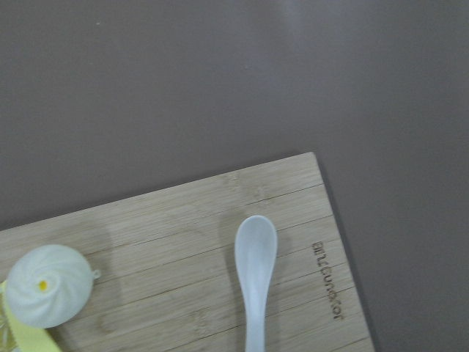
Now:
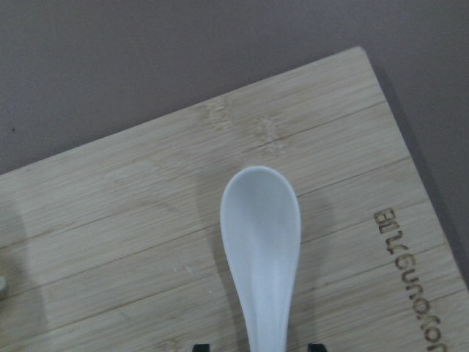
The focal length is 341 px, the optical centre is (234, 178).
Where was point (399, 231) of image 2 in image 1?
[324, 254]
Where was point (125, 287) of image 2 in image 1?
[173, 279]
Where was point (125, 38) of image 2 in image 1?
[175, 124]
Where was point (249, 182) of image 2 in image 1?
[250, 223]
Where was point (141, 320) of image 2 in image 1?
[182, 299]
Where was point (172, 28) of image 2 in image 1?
[205, 122]
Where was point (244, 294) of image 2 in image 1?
[245, 284]
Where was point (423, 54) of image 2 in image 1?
[343, 157]
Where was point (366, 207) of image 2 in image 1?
[309, 241]
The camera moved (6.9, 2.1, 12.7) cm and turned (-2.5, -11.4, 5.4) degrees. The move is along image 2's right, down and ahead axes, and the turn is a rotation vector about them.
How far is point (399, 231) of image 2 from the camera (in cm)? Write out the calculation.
Same point in image 1: (324, 254)
Lens distortion: small
Corrected for the turn = (324, 254) rotated by (2.5, 11.4, -5.4) degrees = (407, 231)
Parallax in x = 407 - 399 = 8 px, too small to triangulate
Depth by eye ≈ 16.5 cm
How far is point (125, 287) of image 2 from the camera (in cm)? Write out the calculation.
Same point in image 1: (173, 279)
Lens distortion: small
Corrected for the turn = (173, 279) rotated by (2.5, 11.4, -5.4) degrees = (251, 264)
Parallax in x = 251 - 125 = 126 px
Pixels from centre = 251 - 234 = 17 px
Depth = (focal length * move right - pixels from centre * move ahead) / parallax = (341 * 6.9 - 17 * 12.7) / 126 = (2352.9 - 215.9) / 126 = 2137 / 126 = 17.0 cm
